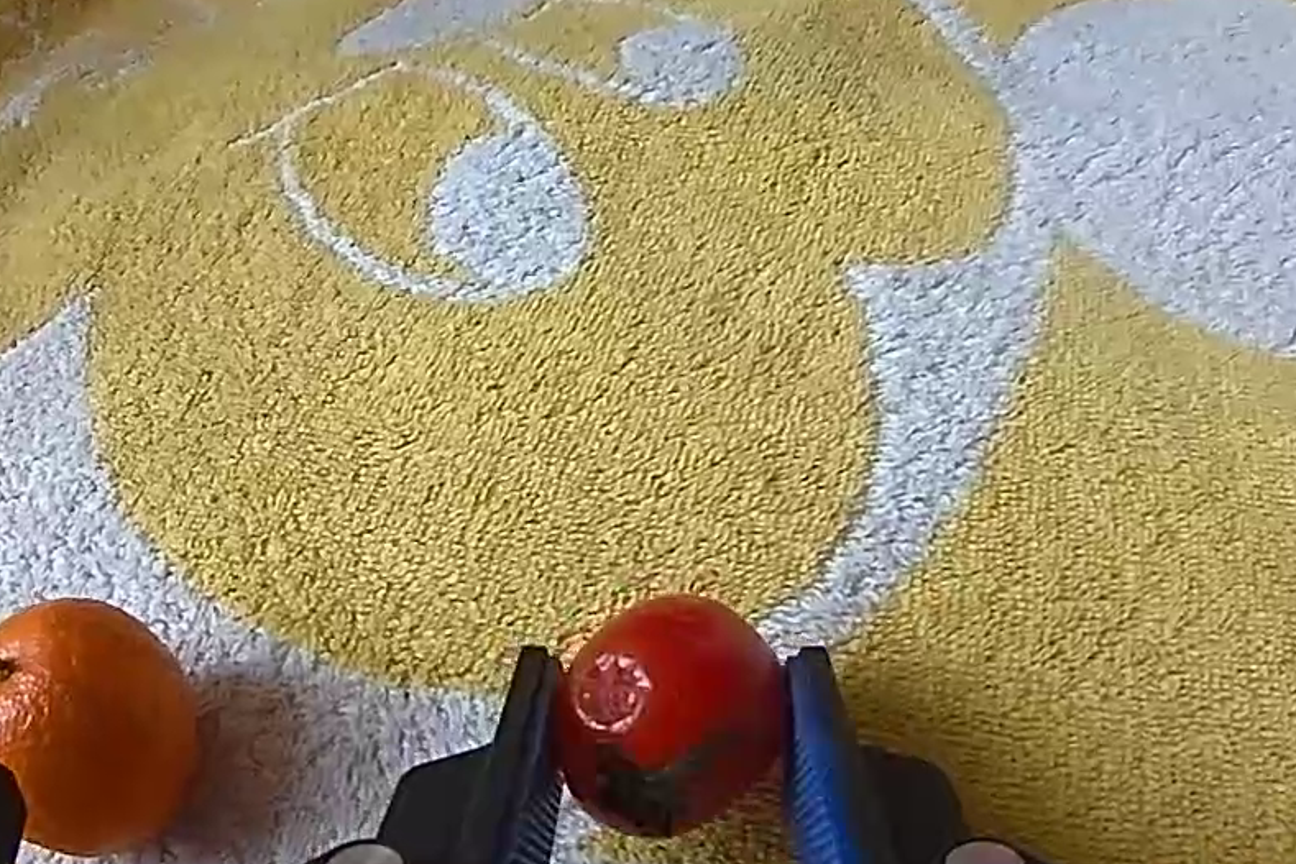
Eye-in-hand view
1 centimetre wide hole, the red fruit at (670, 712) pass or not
Nope
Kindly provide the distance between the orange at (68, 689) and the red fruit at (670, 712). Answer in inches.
3.3 inches
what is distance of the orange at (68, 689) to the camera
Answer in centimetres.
11.9 centimetres
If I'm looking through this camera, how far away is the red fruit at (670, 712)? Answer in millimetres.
107 millimetres
